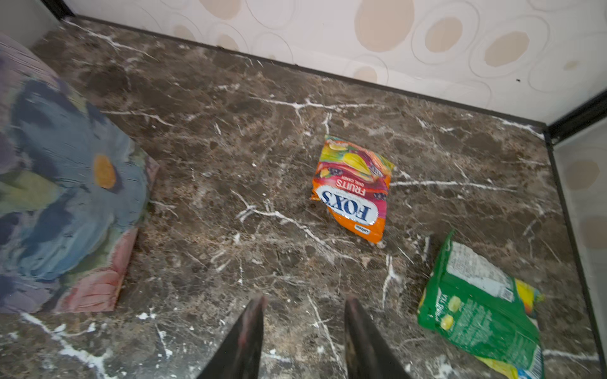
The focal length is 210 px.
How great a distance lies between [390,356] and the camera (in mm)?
63

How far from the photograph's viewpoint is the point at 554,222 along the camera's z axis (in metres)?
0.36

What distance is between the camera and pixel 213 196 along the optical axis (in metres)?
0.35

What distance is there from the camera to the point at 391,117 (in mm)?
431

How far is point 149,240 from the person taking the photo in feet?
1.04

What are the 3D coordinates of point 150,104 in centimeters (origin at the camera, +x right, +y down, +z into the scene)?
(-30.1, -15.4, 41.8)

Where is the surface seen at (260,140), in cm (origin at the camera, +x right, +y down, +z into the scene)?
(-8.0, -8.3, 39.7)

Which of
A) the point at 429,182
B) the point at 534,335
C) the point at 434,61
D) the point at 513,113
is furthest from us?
the point at 513,113

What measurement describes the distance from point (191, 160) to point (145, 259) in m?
0.16

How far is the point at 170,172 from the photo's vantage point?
0.36 m

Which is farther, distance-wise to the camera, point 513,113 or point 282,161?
point 513,113

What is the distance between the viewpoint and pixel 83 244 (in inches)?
8.95

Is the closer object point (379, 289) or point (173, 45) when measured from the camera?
point (379, 289)

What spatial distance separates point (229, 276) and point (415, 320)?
26.5cm

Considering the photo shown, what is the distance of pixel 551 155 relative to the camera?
0.43 meters

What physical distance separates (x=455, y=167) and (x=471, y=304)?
0.23 m

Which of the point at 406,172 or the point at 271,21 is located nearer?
the point at 406,172

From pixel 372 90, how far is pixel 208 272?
450 mm

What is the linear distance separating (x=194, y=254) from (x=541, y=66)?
67.0 centimetres

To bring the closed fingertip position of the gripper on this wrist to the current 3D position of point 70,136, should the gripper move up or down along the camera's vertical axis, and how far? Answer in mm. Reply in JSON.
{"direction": "up", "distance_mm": 96}

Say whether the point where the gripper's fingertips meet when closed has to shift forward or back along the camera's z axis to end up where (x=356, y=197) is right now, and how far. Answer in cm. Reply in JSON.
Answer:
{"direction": "forward", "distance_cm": 21.8}

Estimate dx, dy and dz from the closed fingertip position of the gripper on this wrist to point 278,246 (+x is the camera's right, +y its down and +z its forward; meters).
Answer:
(-0.036, 0.033, 0.229)

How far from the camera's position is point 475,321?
0.26m

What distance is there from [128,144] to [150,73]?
0.802ft

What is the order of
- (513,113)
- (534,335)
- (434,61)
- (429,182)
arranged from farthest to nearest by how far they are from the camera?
(513,113), (434,61), (429,182), (534,335)

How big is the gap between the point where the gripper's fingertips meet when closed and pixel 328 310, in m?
0.23

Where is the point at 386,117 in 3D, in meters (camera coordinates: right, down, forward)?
(0.168, -0.132, 0.430)
